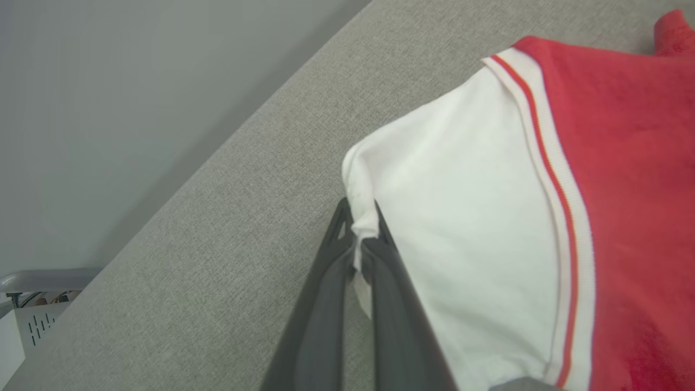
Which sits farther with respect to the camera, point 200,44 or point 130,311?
point 200,44

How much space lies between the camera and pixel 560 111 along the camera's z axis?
0.16 m

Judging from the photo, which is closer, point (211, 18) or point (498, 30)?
point (498, 30)

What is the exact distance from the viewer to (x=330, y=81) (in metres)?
0.20

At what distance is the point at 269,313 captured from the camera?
0.518 feet

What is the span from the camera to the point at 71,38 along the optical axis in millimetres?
232

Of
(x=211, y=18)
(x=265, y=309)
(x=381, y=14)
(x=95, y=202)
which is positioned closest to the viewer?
(x=265, y=309)

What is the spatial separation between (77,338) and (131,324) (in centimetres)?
5.7

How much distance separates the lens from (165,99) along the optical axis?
34.3 centimetres

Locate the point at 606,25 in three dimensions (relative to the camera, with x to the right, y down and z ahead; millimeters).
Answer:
(176, -110, 169)

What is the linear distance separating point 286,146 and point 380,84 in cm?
8.1

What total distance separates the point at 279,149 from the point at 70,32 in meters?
0.24

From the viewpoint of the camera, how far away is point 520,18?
0.601 feet

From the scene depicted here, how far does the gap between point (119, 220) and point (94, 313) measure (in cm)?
31.4

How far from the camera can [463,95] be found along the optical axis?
0.552 feet

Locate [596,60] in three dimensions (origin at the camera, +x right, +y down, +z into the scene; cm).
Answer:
(16.2, -8.3, 16.4)

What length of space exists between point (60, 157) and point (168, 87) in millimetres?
149

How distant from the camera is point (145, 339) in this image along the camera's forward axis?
17.0 centimetres

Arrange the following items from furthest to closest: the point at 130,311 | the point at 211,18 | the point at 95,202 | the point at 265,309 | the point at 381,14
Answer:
the point at 95,202
the point at 211,18
the point at 381,14
the point at 130,311
the point at 265,309

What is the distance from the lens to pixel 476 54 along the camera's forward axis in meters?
0.18

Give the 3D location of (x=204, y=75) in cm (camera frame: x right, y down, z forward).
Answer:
(-19.5, -15.3, 35.7)

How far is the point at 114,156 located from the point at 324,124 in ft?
1.11

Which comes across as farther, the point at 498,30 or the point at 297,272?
the point at 498,30
